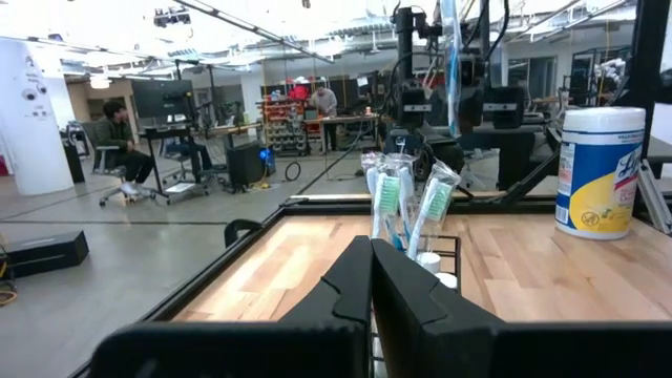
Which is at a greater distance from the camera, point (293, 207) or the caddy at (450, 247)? My answer is point (293, 207).
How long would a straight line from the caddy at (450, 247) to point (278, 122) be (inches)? ~186 in
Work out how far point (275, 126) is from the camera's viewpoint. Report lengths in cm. Approximately 502 cm.
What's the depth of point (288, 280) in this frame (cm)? Approximately 51 cm.
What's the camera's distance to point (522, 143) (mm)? It's 998 mm away.
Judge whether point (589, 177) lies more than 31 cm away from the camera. Yes.
